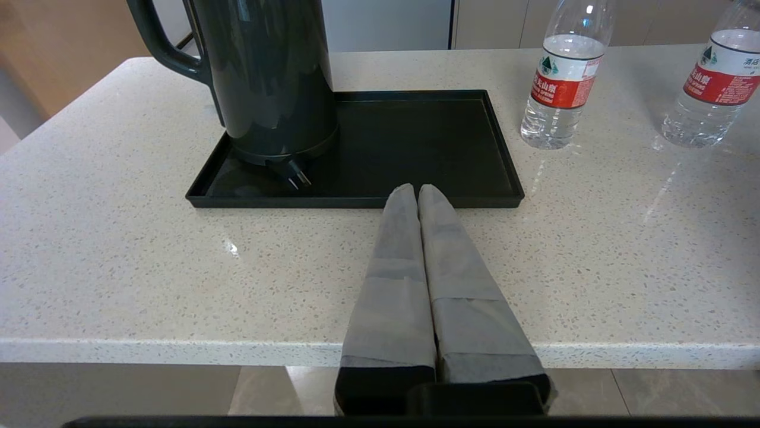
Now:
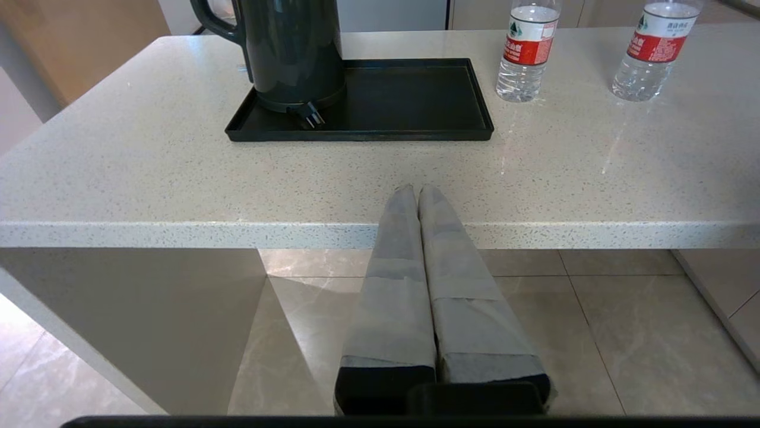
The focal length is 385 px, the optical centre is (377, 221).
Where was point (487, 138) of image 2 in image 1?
[514, 205]
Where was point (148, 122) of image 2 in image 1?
[97, 177]
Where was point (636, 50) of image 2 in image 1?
[699, 89]
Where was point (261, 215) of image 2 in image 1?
[223, 329]
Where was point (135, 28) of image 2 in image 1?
[123, 33]
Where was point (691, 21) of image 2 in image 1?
out of view
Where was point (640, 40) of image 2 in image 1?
[705, 77]
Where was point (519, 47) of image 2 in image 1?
[553, 88]
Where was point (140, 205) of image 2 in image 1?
[67, 309]
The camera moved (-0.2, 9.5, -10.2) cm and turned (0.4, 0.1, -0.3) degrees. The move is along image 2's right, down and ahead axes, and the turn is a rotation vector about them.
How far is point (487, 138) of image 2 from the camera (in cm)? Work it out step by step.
In image 1: (514, 205)
Lens distortion: small
With the camera's turn undone = (514, 205) rotated by (-0.4, -0.1, 0.3) degrees = (513, 208)
Shift in y = 208 - 138 = 70 px
Pixels from centre = 208 - 221 = -13 px
Depth = (focal length * move down - pixels from centre * move ahead) / shift = (385 * 9.5 - (-13) * (-10.2)) / 70 = (3657.5 - 132.6) / 70 = 3524.9 / 70 = 50.4 cm
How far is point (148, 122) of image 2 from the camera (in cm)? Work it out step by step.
In image 1: (97, 177)
Lens distortion: small
With the camera's turn undone = (97, 177) rotated by (-0.4, -0.1, 0.3) degrees = (96, 178)
Shift in y = 178 - 122 = 56 px
Pixels from centre = 178 - 221 = -43 px
Depth = (focal length * move down - pixels from centre * move ahead) / shift = (385 * 9.5 - (-43) * (-10.2)) / 56 = (3657.5 - 438.6) / 56 = 3218.9 / 56 = 57.5 cm
